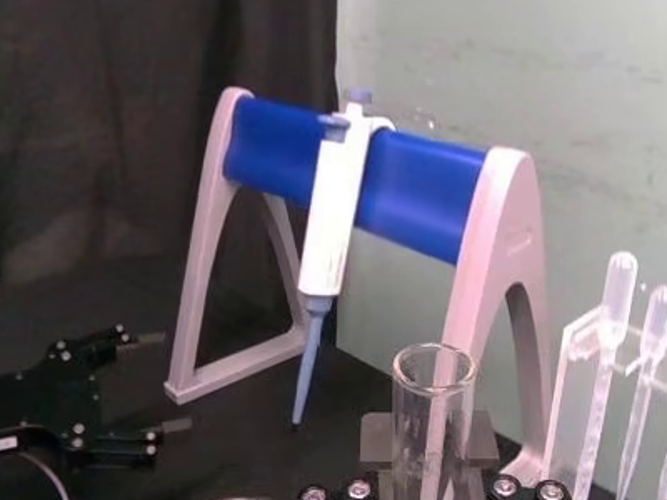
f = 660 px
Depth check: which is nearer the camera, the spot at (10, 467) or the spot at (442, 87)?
The spot at (10, 467)

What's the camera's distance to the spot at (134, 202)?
Around 91.0 centimeters

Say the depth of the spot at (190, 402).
Around 61.2 centimeters

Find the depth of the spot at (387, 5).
Around 90.0 centimeters

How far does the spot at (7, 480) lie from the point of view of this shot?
Around 51.4 centimeters

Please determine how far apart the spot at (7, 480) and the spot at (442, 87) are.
Around 66.0 centimeters

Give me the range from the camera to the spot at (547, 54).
Around 74.9 centimeters

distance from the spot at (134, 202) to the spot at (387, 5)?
Around 44.3 centimeters

